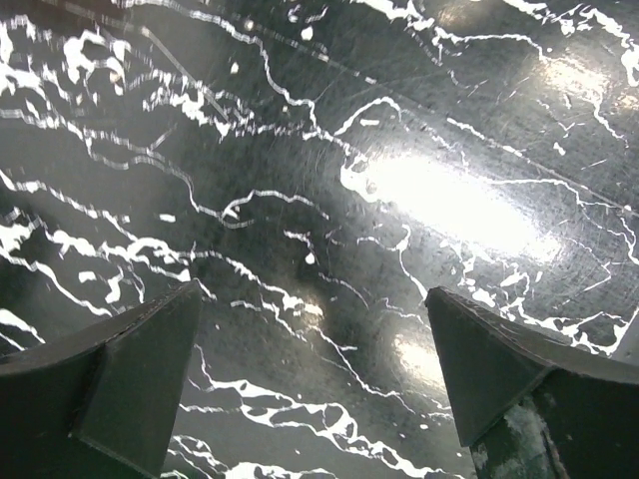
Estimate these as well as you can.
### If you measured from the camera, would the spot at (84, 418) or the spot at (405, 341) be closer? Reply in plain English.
Out of the spot at (84, 418) and the spot at (405, 341), closest to the camera is the spot at (84, 418).

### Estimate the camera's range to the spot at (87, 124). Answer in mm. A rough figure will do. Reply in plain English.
The spot at (87, 124) has a depth from the camera of 246 millimetres.

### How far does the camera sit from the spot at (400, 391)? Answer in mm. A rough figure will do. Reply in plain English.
The distance from the camera to the spot at (400, 391) is 252 millimetres.

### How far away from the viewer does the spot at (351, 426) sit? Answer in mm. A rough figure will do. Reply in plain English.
The range from the camera to the spot at (351, 426) is 256 millimetres.

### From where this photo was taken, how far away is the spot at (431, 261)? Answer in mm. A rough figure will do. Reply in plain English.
The spot at (431, 261) is at a depth of 242 millimetres.

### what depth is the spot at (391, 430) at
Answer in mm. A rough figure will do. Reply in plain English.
Seen from the camera, the spot at (391, 430) lies at a depth of 255 millimetres.

